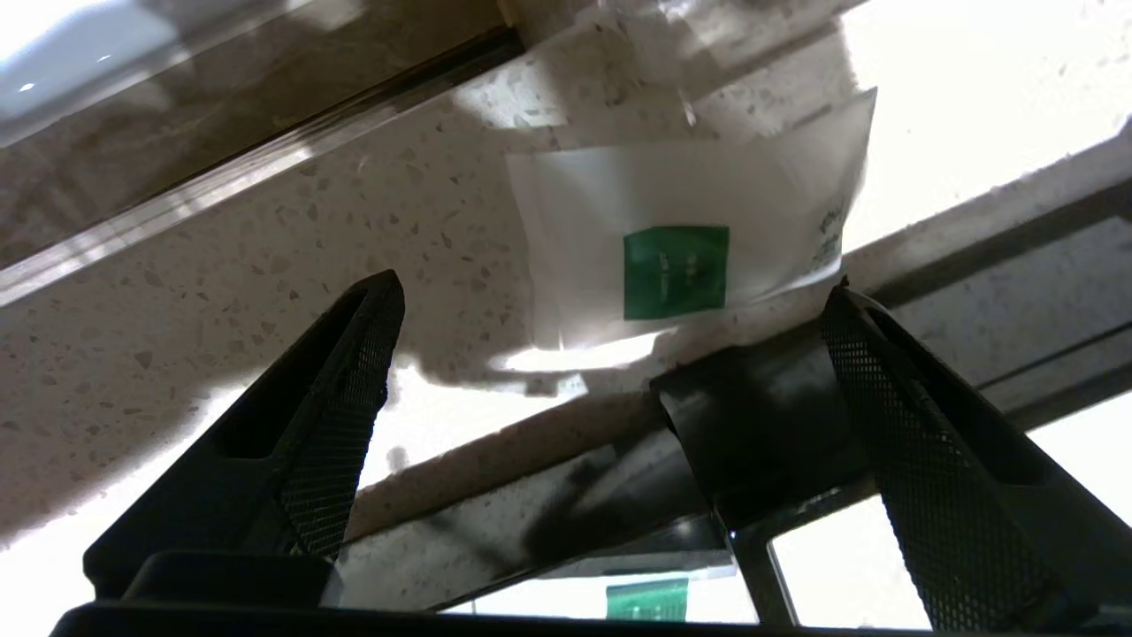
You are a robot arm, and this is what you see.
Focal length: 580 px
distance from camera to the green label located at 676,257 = 15 cm.
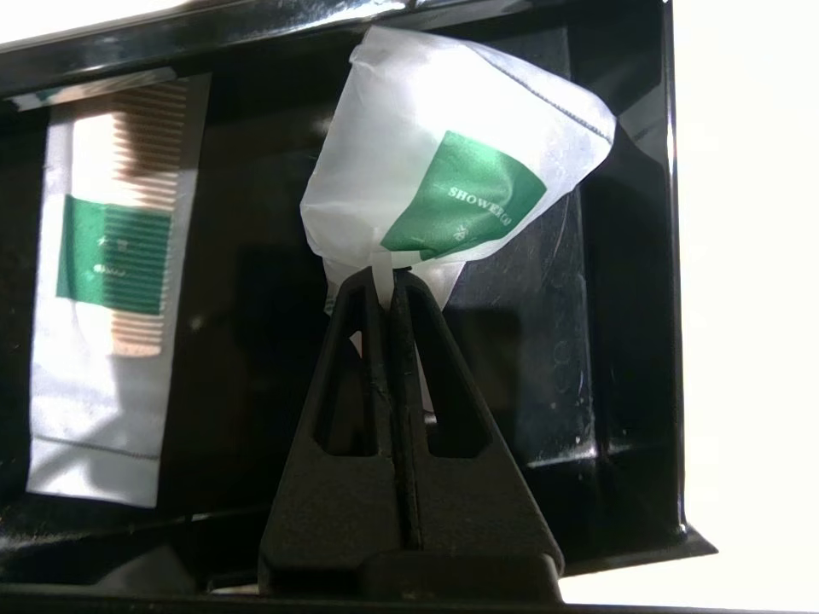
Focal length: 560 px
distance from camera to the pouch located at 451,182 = 11 cm.
